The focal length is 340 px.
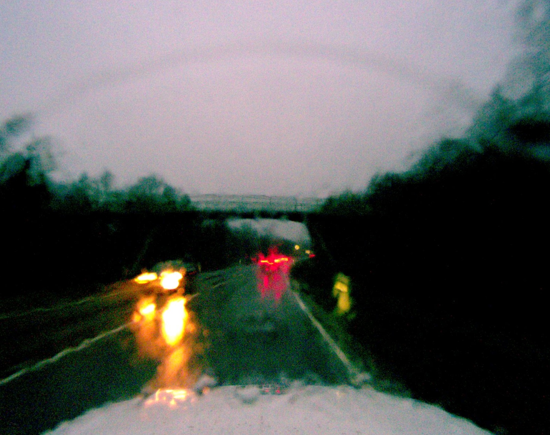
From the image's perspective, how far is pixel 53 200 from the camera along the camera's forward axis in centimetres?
2372

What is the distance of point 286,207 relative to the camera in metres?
31.5

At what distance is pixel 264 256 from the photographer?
34098mm

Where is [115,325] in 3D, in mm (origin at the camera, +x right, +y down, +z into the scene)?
(-3483, 2327, 7123)

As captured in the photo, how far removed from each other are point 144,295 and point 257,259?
63.0 ft

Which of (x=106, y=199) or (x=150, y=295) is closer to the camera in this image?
(x=150, y=295)

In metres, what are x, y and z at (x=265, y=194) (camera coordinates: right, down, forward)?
(-0.83, -2.02, 30.60)

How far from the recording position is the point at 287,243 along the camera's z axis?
4765cm

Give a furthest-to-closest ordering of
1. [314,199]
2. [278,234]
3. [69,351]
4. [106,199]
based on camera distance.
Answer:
[278,234]
[314,199]
[106,199]
[69,351]

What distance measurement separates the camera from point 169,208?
2700 centimetres

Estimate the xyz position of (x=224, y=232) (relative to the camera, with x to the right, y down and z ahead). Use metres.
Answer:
(-11.37, 3.25, 76.02)

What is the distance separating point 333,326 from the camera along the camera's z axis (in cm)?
777

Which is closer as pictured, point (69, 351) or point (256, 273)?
point (69, 351)

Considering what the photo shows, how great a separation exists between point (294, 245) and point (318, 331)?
4076 cm

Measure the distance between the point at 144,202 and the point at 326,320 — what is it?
2473cm

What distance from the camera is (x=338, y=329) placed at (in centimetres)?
726

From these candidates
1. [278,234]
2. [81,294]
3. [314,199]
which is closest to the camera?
[81,294]

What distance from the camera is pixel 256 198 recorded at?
30.4 metres

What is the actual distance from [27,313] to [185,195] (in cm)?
1891

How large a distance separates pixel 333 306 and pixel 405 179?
32.8 ft

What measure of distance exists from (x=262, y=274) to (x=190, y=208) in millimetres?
10512

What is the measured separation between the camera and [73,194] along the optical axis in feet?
79.3

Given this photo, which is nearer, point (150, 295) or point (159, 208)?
point (150, 295)
